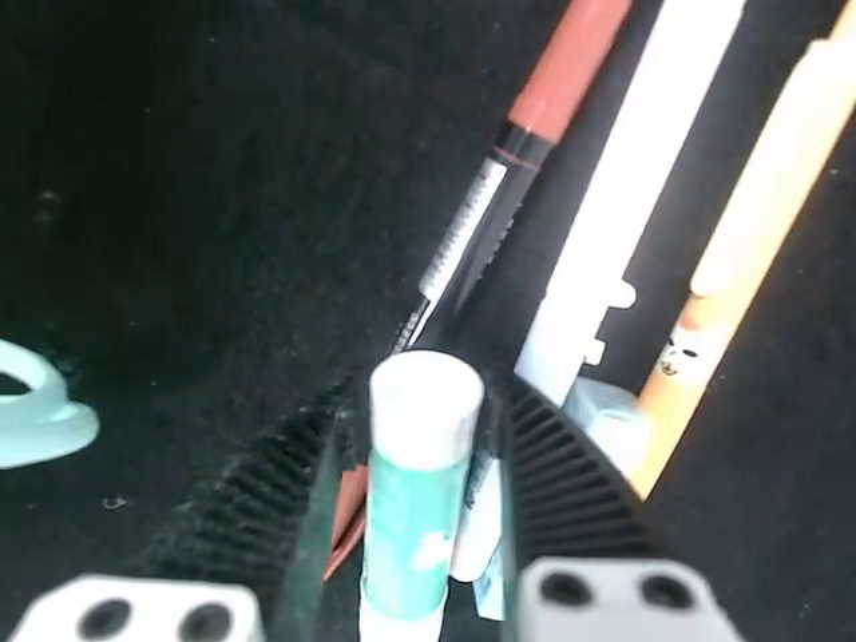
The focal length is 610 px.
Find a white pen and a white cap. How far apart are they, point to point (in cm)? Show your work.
White pen: at (629, 202), depth ~ 11.8 cm
White cap: at (425, 412), depth ~ 11.4 cm
Gap across the image ~ 5.6 cm
Depth gap = 11.8 - 11.4 = 0.4 cm
Distance = sqrt(gap across the image**2 + depth gap**2) = sqrt(5.6**2 + 0.4**2) = 5.6 cm
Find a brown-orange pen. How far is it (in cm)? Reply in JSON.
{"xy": [537, 135], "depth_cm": 11.5}
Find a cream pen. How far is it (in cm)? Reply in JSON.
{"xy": [748, 241], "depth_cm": 12.3}
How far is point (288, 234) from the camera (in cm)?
12.4
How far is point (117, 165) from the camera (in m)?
0.118
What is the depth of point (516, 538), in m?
0.090
